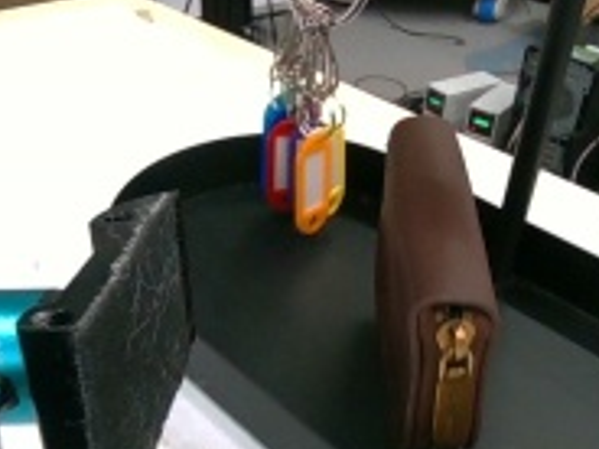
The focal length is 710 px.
What depth would a depth sensor at the camera report for the surface at (496, 95)? (Unit: cm) Leave out the unit.
175.6

How far does the surface at (389, 424) lie from the point of view of this shot? (Unit: cm) Leave out the unit.
24.4

Between the surface at (496, 95) and the surface at (577, 434), what's the distance? (Unit: cm) Leave out the unit.
160.6

Please compare the surface at (232, 258) and the surface at (577, 434) and say which is nearer to the camera.
surface at (577, 434)

How far is the surface at (30, 73) from me, looking through this camera? (Unit: cm) Leave out the unit.
51.0

how far apart the surface at (232, 258) and the surface at (522, 27)
(Unit: cm) Leave out the unit.
262.0

Let me know the depth of the surface at (262, 326). (Unit: cm) Leave out the unit.
29.4

Measure how far the surface at (262, 326) and the surface at (30, 73) are from each other. (Unit: cm) Leave out the unit.
31.1

